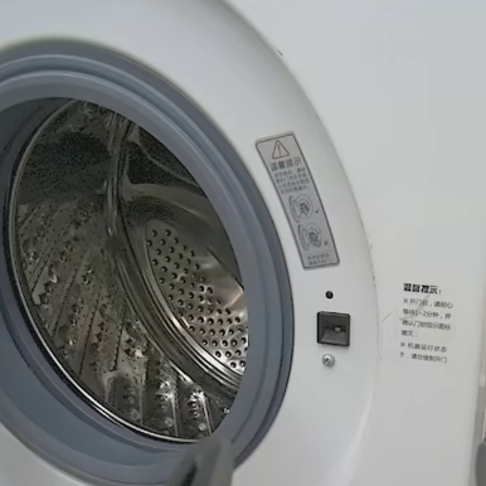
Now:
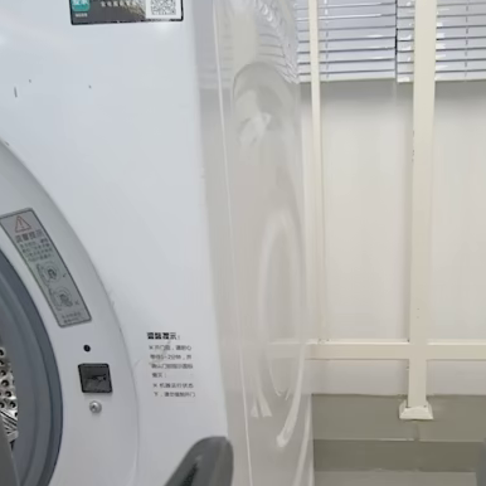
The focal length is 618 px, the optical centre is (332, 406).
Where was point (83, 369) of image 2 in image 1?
[322, 318]
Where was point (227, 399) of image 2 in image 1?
[478, 368]
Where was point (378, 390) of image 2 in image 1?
out of view
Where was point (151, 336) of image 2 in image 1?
[408, 288]
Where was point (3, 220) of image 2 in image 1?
[260, 145]
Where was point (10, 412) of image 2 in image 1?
[239, 355]
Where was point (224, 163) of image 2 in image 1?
out of view
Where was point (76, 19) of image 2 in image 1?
out of view
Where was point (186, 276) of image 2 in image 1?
[462, 220]
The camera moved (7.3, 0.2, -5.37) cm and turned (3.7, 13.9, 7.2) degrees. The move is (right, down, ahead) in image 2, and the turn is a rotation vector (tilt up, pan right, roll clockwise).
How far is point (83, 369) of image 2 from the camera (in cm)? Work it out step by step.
In image 1: (322, 318)
Lens distortion: small
Without the rotation = (322, 318) rotated by (-3.7, -13.9, -7.2) degrees = (160, 368)
Parallax in x = 160 - 83 = 77 px
Pixels from centre = 160 - 332 = -172 px
Depth = (focal length * move right - pixels from centre * move ahead) / parallax = (618 * 7.3 - (-172) * (-5.37)) / 77 = (4511.4 - 923.64) / 77 = 3587.76 / 77 = 46.6 cm
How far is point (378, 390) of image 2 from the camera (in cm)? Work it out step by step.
In image 1: out of view, so can't triangulate
Estimated depth ~ 158.7 cm
